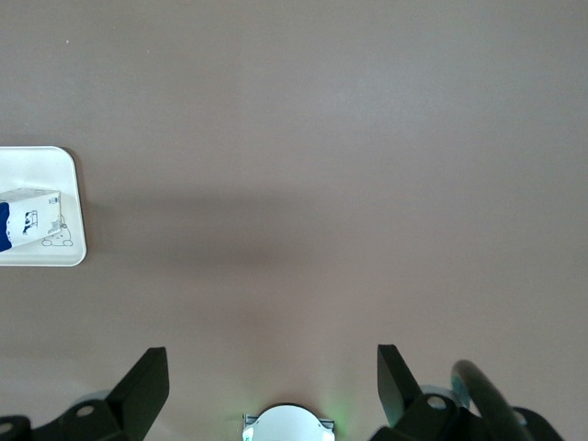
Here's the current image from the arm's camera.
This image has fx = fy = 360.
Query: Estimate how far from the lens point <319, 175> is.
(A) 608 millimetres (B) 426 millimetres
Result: (A)
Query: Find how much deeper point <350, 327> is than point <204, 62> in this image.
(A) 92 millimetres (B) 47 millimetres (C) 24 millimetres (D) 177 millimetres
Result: (A)
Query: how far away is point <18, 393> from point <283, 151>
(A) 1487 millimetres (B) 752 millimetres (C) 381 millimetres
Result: (B)
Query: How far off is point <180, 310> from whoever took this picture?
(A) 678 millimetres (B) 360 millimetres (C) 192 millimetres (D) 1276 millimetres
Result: (A)
